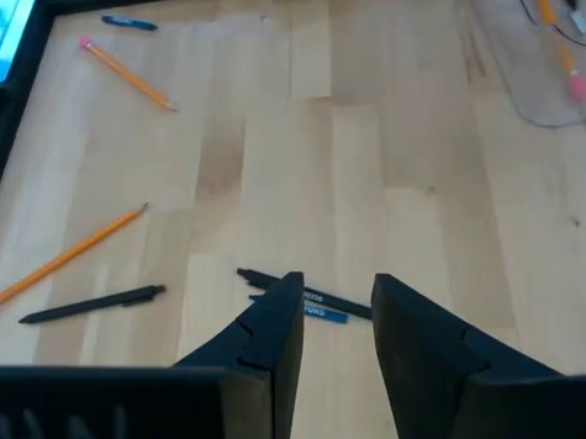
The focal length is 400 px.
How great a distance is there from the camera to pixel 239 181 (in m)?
0.407

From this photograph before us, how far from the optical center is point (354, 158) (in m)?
0.394

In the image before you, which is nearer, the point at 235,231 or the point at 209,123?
the point at 235,231

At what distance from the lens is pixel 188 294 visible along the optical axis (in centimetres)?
36.8

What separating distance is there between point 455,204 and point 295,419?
229 millimetres

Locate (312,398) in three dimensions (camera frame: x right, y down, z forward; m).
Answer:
(0.016, 0.142, 0.314)

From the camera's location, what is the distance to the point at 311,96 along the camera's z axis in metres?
0.434

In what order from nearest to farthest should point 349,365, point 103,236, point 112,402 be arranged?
1. point 112,402
2. point 349,365
3. point 103,236

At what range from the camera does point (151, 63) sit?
1.634 ft

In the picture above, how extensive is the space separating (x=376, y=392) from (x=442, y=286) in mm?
101

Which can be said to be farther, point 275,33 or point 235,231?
point 275,33

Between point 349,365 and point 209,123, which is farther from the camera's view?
point 209,123

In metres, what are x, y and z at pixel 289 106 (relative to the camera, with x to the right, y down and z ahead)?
(-0.004, -0.122, 0.434)

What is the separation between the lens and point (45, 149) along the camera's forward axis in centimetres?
47.1

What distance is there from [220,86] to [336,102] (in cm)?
13.8

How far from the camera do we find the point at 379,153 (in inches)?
15.42

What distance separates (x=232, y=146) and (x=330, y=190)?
11.9 centimetres

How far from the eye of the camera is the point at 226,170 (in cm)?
41.5

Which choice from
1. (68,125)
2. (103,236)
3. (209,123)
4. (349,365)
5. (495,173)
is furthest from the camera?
(68,125)

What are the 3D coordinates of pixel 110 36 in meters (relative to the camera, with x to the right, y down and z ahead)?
(-0.241, -0.242, 0.531)

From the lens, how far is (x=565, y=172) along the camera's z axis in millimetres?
351

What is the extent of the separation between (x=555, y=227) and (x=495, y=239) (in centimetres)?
5.2

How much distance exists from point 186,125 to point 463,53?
12.21 inches
